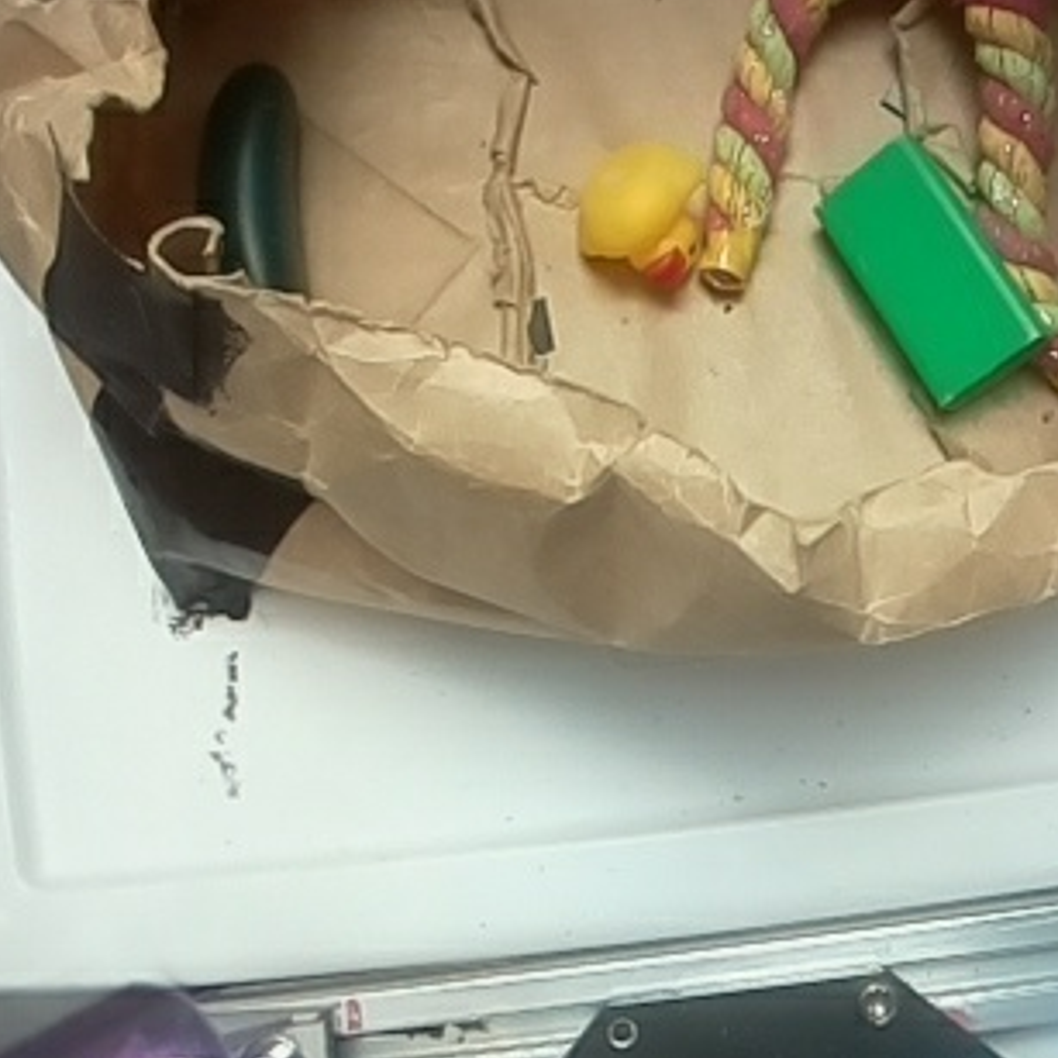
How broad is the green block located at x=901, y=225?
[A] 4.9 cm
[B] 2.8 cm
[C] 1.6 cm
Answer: [B] 2.8 cm
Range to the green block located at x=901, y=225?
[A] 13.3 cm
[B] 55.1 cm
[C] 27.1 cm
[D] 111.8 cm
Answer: [C] 27.1 cm
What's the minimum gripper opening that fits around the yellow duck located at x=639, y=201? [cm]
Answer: 3.0 cm.
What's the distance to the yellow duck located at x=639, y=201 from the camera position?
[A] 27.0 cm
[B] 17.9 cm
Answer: [A] 27.0 cm
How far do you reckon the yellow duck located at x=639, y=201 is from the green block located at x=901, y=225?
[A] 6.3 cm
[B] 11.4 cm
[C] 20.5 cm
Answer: [A] 6.3 cm
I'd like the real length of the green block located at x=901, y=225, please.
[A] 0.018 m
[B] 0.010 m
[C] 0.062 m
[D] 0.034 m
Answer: [C] 0.062 m
